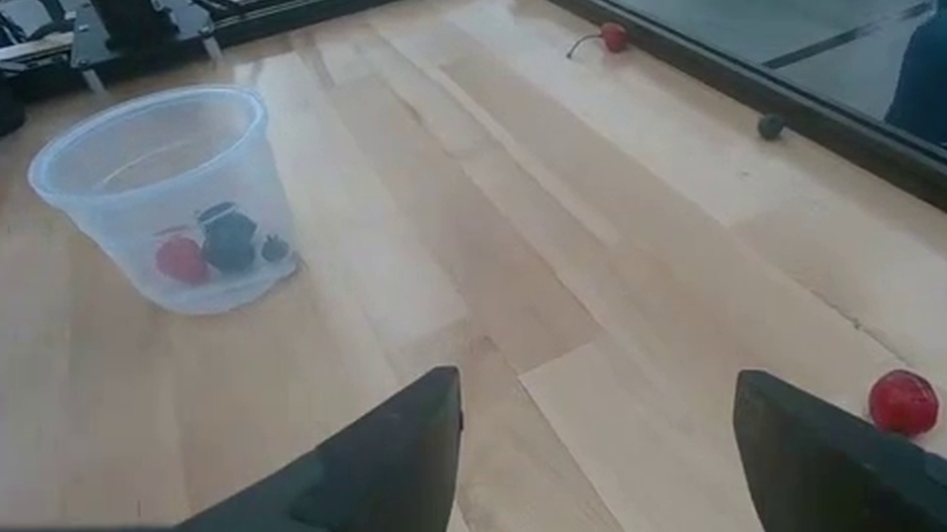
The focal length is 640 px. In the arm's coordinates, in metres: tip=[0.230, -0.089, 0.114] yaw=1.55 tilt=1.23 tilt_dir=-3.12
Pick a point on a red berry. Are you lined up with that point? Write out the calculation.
Red berry: at (902, 400)
Going straight down, the gripper lands: below the image
Offset right in the image ≈ 0.108 m
Offset up in the image ≈ 0.082 m
Image right, in the arm's axes = (cos(yaw), sin(yaw)) = (cos(1.55), sin(1.55)) = (0.021, 1.000)
Image up, in the arm's axes = (-sin(yaw), cos(yaw)) = (-1.000, 0.021)
Move = offset right × image right + offset up × image up = 0.108 × (0.021, 1.000) + 0.082 × (-1.000, 0.021) = (-0.080, 0.110) m
Target = tip + move = (0.230, -0.089) + (-0.080, 0.110) = (0.150, 0.021) m
Distance to move = √((-0.080)² + 0.110²) = 0.136 m
Lined up (within 0.02 m)? 0.136 ≥ 0.02, so no
